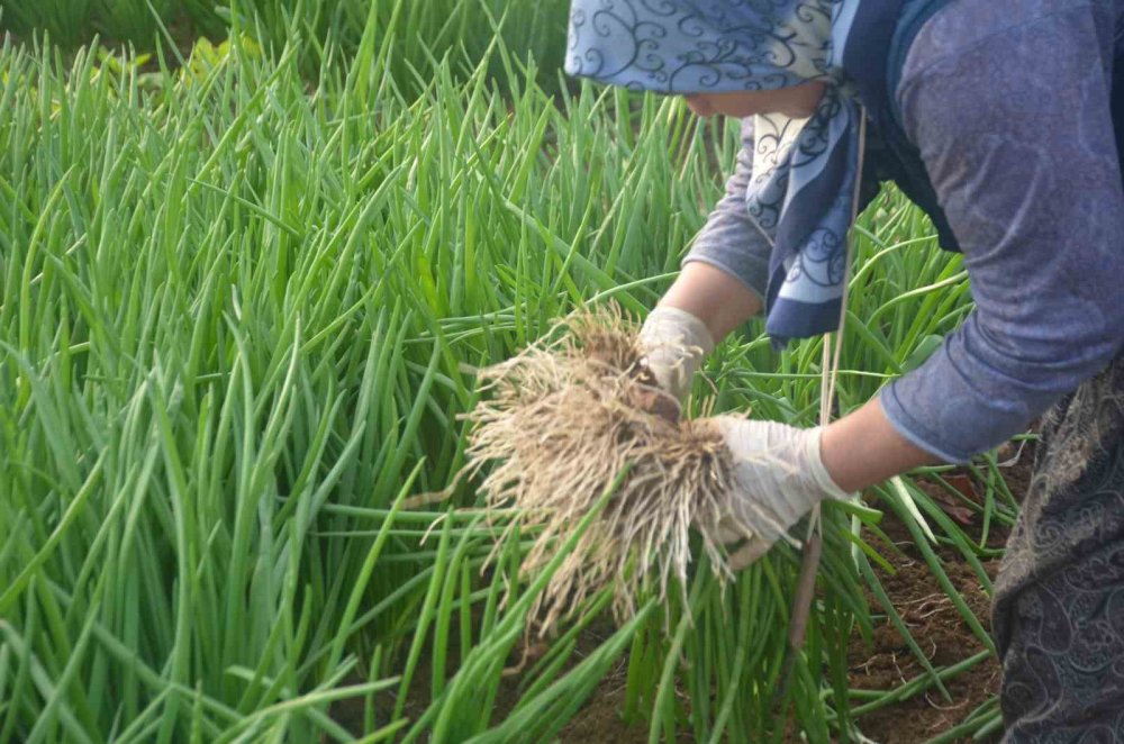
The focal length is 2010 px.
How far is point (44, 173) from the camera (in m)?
2.00
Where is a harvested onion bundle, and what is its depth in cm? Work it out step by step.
Position in the image: (580, 459)
Opposite edges: (537, 344), (661, 596)
Apparent size = √((661 − 537)² + (596 − 344)²) = 281 px
True size ≈ 19.2 cm
Depth = focal length × true size ÷ apparent size = 2010 × 19.2 ÷ 281 = 137.3 cm
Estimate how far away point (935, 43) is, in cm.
122.9
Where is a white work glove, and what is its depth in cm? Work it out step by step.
Position in the image: (770, 482)
Opposite edges: (748, 564), (783, 424)
Apparent size = √((783 − 748)² + (564 − 424)²) = 144 px
True size ≈ 9.9 cm
Depth = focal length × true size ÷ apparent size = 2010 × 9.9 ÷ 144 = 138.2 cm
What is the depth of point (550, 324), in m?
1.68
